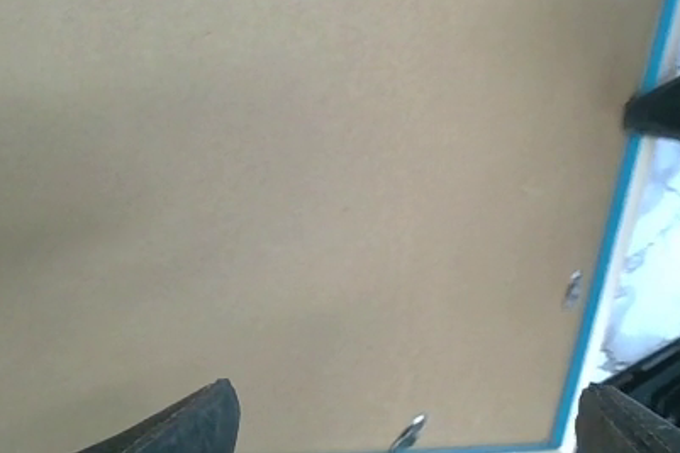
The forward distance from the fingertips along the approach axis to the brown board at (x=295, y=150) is 12.5 centimetres.
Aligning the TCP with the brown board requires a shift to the left.
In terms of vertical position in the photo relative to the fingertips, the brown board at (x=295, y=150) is further up.
